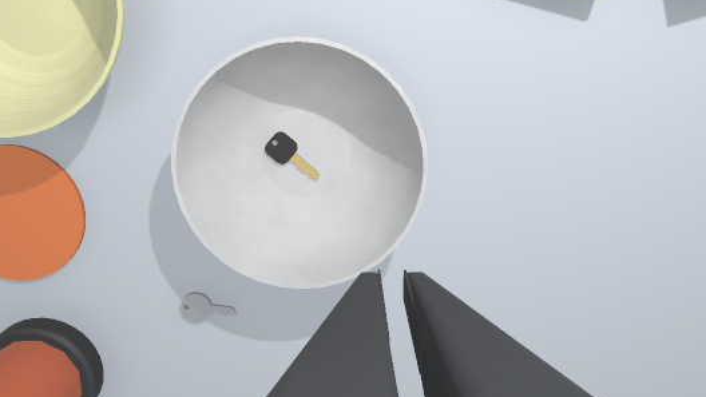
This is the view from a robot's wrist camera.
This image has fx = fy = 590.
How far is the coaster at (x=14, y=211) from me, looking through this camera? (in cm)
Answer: 43.8 cm.
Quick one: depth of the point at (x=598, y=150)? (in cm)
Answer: 43.1 cm.
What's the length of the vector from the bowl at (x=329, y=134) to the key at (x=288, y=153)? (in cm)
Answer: 3.3 cm.
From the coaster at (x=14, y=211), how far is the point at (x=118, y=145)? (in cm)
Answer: 9.4 cm.
